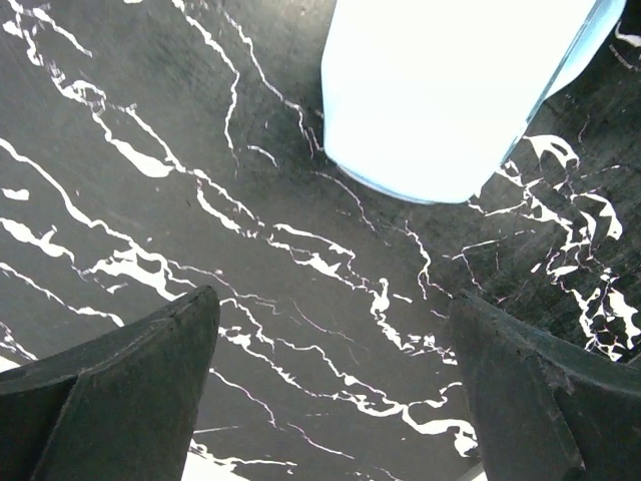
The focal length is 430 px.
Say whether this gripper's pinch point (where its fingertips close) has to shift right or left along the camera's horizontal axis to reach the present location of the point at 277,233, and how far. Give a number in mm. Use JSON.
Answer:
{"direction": "left", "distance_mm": 26}

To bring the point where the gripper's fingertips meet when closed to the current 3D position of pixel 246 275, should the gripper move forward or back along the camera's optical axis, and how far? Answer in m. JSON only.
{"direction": "forward", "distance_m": 0.081}

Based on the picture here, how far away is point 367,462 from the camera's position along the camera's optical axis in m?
0.289

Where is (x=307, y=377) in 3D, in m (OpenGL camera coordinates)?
(-0.007, -0.082, -0.259)

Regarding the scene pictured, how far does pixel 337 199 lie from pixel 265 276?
56 mm

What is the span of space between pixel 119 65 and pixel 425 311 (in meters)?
0.192

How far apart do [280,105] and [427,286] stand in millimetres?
120

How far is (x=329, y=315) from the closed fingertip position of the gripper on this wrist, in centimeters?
9.4

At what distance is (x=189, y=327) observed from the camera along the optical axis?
125mm

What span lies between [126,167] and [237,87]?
0.065 metres

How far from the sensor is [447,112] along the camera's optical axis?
0.125 metres

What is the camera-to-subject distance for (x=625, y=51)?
0.610 feet

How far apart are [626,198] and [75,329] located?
0.992 feet

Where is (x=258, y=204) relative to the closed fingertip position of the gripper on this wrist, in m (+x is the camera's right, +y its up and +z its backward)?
(-0.034, 0.037, -0.066)

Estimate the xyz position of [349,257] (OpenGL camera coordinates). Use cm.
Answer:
(1.5, -0.9, -22.7)

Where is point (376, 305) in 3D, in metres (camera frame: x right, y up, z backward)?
(0.031, -0.036, -0.239)

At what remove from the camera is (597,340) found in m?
0.250

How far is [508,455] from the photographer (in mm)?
98

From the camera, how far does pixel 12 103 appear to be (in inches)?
7.68

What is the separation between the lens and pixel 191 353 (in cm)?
12.7

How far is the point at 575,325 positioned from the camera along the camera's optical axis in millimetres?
245

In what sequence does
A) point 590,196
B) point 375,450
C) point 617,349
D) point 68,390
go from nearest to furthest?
point 68,390 → point 590,196 → point 617,349 → point 375,450

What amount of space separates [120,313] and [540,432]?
21.9 cm

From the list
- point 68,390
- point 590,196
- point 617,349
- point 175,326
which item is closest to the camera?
point 68,390

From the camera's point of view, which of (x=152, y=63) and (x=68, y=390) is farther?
(x=152, y=63)

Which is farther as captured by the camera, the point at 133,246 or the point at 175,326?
the point at 133,246

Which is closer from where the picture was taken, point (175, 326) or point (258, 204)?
point (175, 326)
